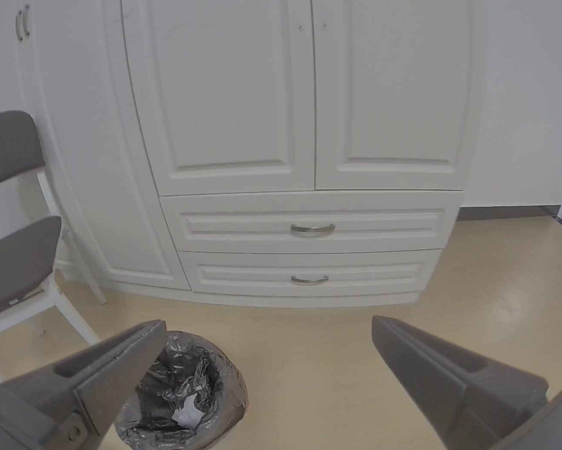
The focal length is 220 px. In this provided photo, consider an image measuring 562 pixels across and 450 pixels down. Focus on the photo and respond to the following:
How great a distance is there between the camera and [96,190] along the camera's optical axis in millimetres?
530

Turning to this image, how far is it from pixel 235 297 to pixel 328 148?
1.851ft

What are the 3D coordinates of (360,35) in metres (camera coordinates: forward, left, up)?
(0.326, -0.157, 0.350)

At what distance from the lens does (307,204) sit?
52.7 centimetres

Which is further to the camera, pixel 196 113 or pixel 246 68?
pixel 196 113

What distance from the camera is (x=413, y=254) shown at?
0.60 meters

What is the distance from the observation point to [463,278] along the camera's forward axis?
0.80 m

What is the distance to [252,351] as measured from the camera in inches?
24.83

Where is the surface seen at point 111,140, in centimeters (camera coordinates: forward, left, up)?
(45.0, 42.7, 20.9)

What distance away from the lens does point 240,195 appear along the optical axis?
1.714 ft

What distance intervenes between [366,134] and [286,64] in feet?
0.70

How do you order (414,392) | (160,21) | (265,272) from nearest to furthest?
(414,392), (160,21), (265,272)

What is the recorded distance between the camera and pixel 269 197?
52.1cm

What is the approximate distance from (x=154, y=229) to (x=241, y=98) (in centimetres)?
44.0

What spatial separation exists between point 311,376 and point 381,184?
0.54 meters

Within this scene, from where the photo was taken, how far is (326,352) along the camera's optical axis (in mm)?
620

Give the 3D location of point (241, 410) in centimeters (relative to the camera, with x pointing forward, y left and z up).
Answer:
(35.6, 6.9, -35.8)

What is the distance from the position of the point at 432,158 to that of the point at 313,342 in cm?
60.2

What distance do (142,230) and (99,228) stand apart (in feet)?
0.61

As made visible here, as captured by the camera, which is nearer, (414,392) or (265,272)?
(414,392)

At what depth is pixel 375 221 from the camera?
1.786 feet

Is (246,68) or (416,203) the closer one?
(246,68)

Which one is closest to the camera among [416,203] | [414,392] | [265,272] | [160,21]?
[414,392]
